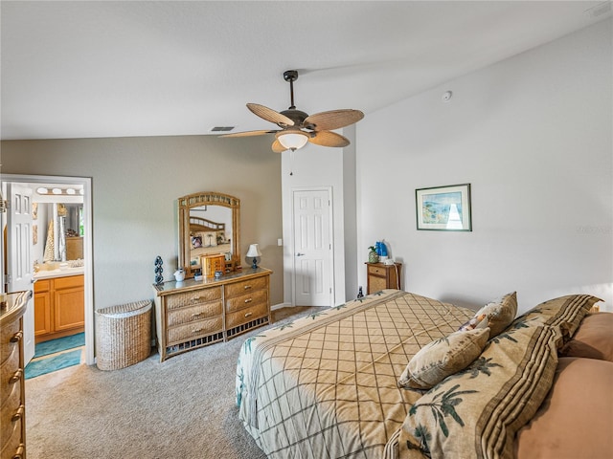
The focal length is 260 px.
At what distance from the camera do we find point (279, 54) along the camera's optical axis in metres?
1.87

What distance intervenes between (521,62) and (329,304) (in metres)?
3.83

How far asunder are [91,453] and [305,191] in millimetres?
3646

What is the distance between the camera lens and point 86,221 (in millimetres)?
2855

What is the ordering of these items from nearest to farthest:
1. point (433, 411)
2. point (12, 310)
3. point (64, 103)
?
point (433, 411) → point (12, 310) → point (64, 103)

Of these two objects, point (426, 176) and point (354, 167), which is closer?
point (426, 176)

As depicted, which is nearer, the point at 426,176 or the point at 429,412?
the point at 429,412

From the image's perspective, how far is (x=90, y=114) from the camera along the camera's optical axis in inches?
89.4

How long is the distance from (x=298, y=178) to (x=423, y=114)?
79.0 inches

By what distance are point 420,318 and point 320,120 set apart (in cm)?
175

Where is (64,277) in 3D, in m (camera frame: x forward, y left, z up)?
(3.49, 3.20, -0.64)

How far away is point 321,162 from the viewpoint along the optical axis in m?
4.34

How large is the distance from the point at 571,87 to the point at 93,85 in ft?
12.4

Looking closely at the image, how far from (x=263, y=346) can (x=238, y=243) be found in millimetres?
2300

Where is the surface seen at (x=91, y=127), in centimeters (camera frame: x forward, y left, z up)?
(258, 211, 100)

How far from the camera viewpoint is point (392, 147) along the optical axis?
3.76 meters

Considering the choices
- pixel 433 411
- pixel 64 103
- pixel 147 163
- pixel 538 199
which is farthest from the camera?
pixel 147 163

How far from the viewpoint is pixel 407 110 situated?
3521 millimetres

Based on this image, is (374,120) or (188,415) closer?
(188,415)

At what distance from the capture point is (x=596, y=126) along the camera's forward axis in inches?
84.6

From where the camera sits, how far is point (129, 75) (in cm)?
180

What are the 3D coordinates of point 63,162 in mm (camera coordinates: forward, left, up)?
(2744, 2531, 704)

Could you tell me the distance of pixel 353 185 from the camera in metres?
4.34
